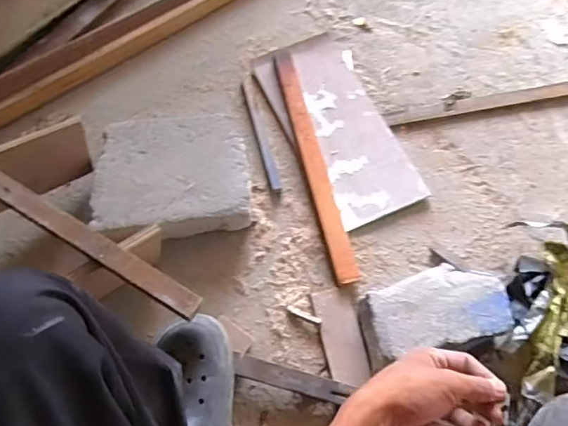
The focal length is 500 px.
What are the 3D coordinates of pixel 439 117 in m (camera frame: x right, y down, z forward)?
(0.301, -0.187, 0.968)

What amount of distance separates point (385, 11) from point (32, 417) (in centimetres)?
105.8

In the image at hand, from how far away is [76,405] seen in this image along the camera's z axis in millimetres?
275

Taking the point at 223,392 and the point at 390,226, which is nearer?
the point at 223,392

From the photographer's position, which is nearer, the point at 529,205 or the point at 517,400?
the point at 517,400

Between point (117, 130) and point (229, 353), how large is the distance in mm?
417

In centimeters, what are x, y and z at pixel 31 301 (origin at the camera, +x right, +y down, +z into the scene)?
(-13.6, 4.7, 27.3)

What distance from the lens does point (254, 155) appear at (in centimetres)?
90.2

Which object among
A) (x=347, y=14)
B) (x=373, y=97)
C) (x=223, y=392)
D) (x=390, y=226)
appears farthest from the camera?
(x=347, y=14)

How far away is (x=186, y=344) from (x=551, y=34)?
0.988 m

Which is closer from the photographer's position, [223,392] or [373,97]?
[223,392]

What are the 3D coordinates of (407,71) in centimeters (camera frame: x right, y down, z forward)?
(25.3, -29.0, 101.4)

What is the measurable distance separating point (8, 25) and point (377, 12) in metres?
0.770

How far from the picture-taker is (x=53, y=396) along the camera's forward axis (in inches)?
10.49

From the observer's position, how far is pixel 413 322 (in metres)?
0.719

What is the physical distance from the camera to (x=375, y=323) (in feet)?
2.371

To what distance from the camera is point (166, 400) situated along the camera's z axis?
19.87 inches

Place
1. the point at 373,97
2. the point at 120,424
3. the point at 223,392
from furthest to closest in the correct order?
the point at 373,97, the point at 223,392, the point at 120,424

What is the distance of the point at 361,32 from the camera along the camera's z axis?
3.473 feet

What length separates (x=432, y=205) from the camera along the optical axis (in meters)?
0.881

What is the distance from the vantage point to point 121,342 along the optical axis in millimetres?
442

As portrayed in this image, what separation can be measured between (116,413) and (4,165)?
524mm

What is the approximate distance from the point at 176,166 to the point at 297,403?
0.403 m
